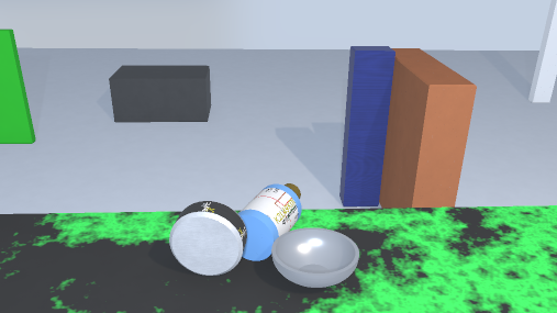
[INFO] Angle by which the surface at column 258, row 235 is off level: 90°
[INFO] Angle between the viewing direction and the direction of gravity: 67°
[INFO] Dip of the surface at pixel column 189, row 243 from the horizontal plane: 90°
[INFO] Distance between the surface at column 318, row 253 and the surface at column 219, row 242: 5.0 inches
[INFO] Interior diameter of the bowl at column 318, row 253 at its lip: 3.6 inches
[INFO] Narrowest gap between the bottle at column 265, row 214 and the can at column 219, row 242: 0.3 inches
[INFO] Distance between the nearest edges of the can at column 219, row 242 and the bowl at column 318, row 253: 1.2 inches
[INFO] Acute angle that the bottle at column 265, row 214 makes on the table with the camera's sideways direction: 67°
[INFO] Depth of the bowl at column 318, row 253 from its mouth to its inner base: 1.3 inches
